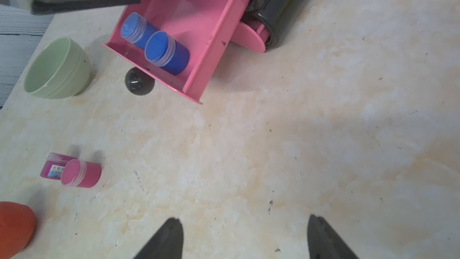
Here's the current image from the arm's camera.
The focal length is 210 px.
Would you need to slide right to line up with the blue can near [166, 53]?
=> No
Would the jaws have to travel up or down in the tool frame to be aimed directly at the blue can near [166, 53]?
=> Up
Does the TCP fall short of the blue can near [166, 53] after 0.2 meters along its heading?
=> No
